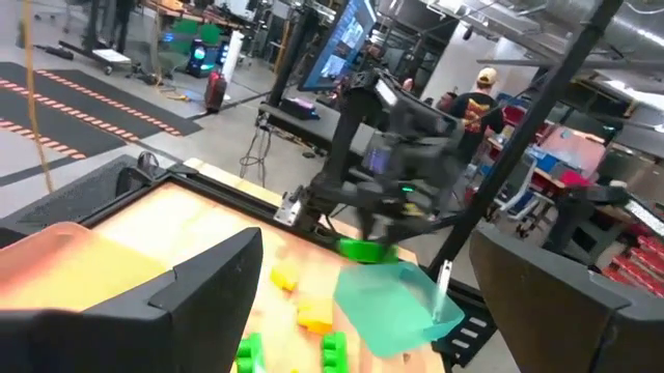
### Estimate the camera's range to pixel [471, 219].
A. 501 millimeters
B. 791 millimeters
B

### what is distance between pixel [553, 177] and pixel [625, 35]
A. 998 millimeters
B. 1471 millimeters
B

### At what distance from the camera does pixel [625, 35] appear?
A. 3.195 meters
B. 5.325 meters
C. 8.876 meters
A

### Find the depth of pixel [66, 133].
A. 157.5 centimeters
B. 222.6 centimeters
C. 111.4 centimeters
B

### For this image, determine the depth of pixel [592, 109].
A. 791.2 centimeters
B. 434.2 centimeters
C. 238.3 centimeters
B

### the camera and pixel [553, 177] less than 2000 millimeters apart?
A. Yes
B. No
B

